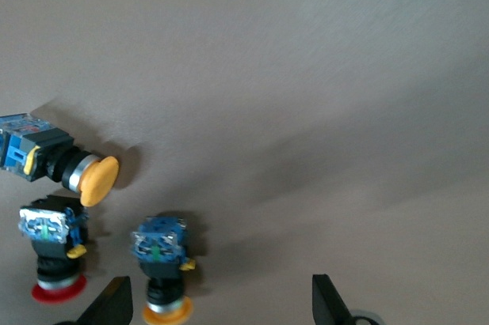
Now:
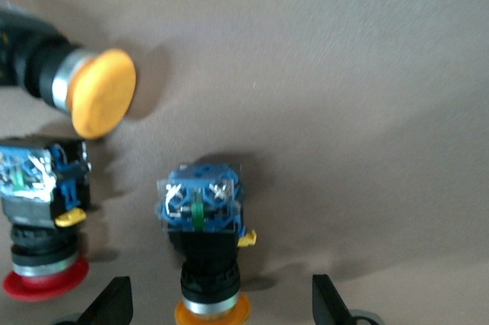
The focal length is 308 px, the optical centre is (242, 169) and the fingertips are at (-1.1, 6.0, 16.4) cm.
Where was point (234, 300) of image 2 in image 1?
[180, 302]
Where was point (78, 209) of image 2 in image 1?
[80, 245]
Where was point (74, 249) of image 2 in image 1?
[77, 270]
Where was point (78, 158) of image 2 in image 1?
[81, 212]
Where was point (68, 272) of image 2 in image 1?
[73, 285]
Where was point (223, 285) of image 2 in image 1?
[172, 293]
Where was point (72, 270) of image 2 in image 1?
[75, 284]
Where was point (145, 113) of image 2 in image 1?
[124, 185]
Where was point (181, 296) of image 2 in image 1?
[146, 301]
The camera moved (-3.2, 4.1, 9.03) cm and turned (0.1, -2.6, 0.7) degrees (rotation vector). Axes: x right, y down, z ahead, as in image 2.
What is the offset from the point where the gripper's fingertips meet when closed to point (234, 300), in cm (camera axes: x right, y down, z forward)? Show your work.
In image 1: (180, 302)
Lens distortion: small
Without the rotation = (180, 302) rotated by (-0.1, 2.6, -0.7) degrees = (196, 302)
Shift in x = 196 - 234 = -38 px
Pixels from centre = 196 - 242 = -46 px
Depth = (focal length × move right - pixels from centre × move ahead) / shift = (308 × (-3.2) - (-46) × 9.03) / (-38) = (-985.6 - (-415.38)) / (-38) = -570.22 / (-38) = 15.0 cm
Right of the camera = (x - centre x) × depth / focal length = (234 - 242) × 15.0 / 308 = -0.4 cm
Down from the camera = (y - centre y) × depth / focal length = (300 - 169) × 15.0 / 308 = 6.4 cm
From the fingertips = (right, down, depth) - fingertips = (-0.4, 6.4, 15.0) - (-1.1, 6.0, 16.4) = (0.7, 0.4, -1.4) cm
Between the fingers? yes
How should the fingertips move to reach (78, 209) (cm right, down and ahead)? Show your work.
In image 1: (80, 245)
Lens distortion: small
Without the rotation = (80, 245) rotated by (-0.1, 2.6, -0.7) degrees = (98, 246)
Shift in y = 246 - 209 = 37 px
Pixels from centre = 246 - 169 = 77 px
Depth = (focal length × move down - pixels from centre × move ahead) / shift = (308 × 4.1 - 77 × 9.03) / 37 = (1262.8 - 695.31) / 37 = 567.49 / 37 = 15.3 cm
Right of the camera ≈ -8.3 cm
Down from the camera ≈ 2.0 cm
From the fingertips = (right, down, depth) - fingertips = (-8.3, 2.0, 15.3) - (-1.1, 6.0, 16.4) = (-7.2, -4.0, -1.1) cm
Between the fingers? no
